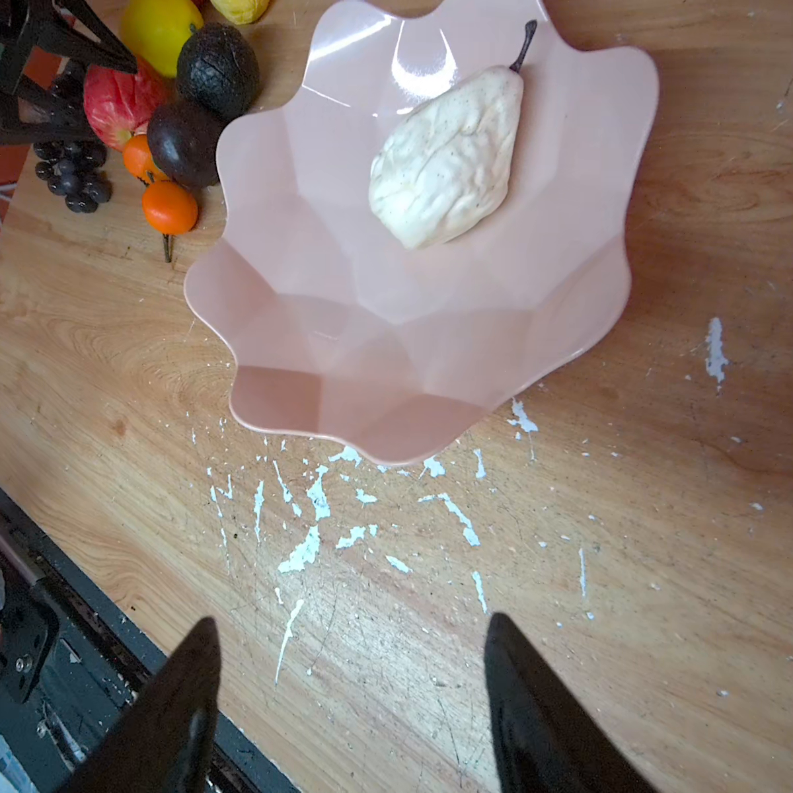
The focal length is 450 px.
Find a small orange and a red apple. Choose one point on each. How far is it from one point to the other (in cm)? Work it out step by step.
Small orange: pixel (172, 210), depth ≈ 36.6 cm
Red apple: pixel (119, 97), depth ≈ 37.2 cm
Difference in the image plane ≈ 10.2 cm
Depth difference = 37.2 − 36.6 = 0.6 cm
Straight-line distance = √(difference in the image plane² + depth difference²) = √(10.2² + 0.6²) = 10.2 cm
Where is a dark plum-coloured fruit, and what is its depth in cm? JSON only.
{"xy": [185, 130], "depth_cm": 34.1}
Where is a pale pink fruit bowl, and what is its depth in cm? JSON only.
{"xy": [383, 342], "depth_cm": 27.7}
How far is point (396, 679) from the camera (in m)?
0.25
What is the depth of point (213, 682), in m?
0.09
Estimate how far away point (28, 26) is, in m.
0.30
